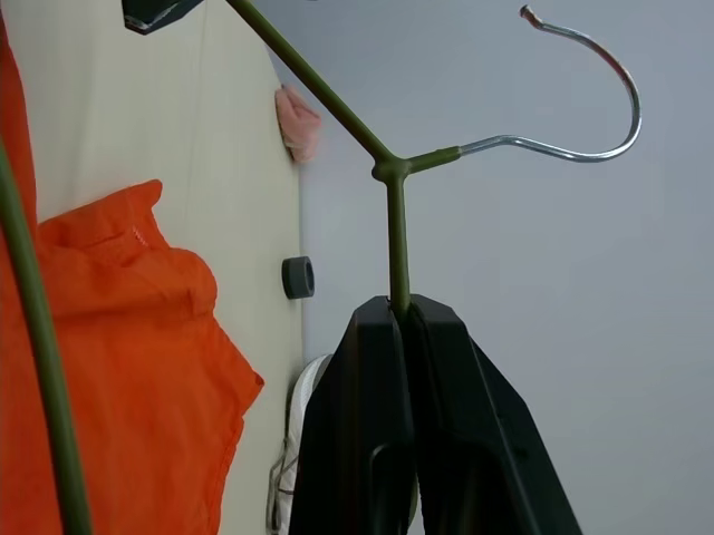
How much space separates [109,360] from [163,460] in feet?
0.28

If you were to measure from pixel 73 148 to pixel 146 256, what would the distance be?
7.2 centimetres

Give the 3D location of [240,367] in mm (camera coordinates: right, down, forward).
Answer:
(-105, 93, 412)

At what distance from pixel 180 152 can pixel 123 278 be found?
0.16 m

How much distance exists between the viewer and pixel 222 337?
39.2 cm

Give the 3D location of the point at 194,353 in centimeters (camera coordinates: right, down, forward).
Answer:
(-12.1, 6.6, 33.6)

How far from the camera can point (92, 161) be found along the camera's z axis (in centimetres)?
25.0

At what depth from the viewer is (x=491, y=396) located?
0.210 ft

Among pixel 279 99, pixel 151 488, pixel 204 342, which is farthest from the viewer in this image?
pixel 279 99

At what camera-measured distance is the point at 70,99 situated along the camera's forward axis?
239 mm

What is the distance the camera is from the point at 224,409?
379 mm

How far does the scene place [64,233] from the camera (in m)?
0.21

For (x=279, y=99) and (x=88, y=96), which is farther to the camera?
(x=279, y=99)

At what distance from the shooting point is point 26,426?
6.72 inches

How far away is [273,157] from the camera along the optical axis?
0.67m

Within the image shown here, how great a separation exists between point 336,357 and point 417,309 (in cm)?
1.9

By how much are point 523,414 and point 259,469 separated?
1.511 feet

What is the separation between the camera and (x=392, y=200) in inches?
3.67

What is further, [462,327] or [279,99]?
[279,99]

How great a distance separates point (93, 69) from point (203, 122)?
0.16 metres

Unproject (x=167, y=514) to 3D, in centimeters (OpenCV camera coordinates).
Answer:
(-11.7, 15.7, 27.6)

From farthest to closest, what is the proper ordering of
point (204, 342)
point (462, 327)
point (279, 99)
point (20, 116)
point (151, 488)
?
point (279, 99)
point (204, 342)
point (151, 488)
point (20, 116)
point (462, 327)

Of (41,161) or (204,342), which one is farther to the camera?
(204,342)
